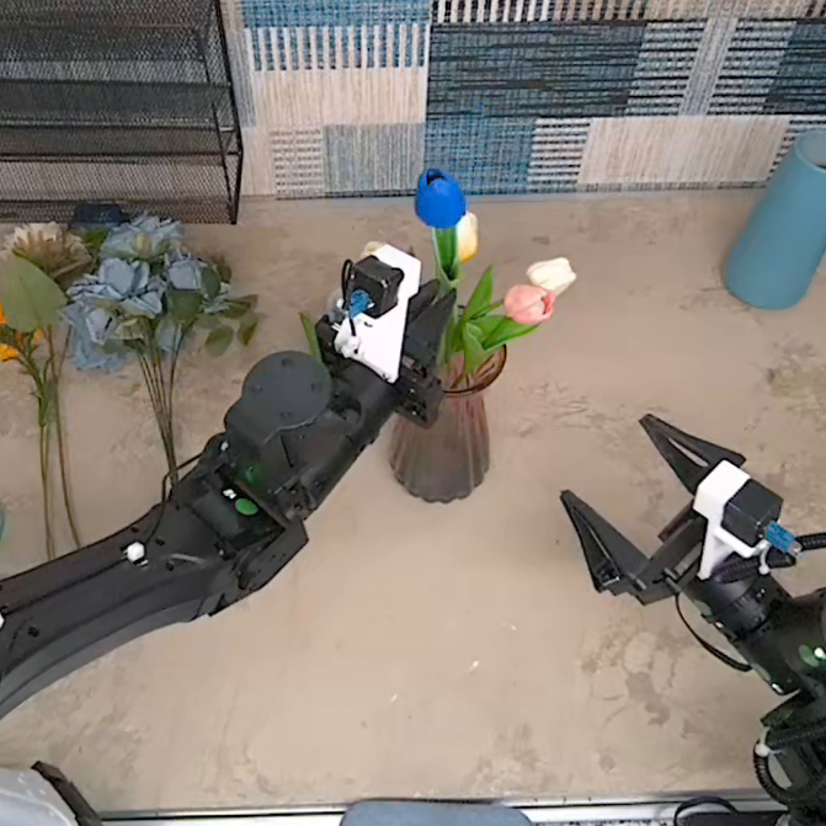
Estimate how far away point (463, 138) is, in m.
1.215
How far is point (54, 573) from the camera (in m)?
0.517
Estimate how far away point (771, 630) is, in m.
0.665
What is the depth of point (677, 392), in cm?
105.6
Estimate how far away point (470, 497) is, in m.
0.959
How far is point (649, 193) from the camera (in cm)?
129.3
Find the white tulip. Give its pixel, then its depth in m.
(552, 273), 0.839 m
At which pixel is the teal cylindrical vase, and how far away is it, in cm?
(787, 248), 105.8 cm
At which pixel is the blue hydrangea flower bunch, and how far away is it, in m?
(142, 292), 1.005 m
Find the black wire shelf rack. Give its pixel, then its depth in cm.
(30, 75), 112.3 cm
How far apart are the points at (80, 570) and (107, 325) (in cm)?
52.9
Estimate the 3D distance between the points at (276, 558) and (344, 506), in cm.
35.0
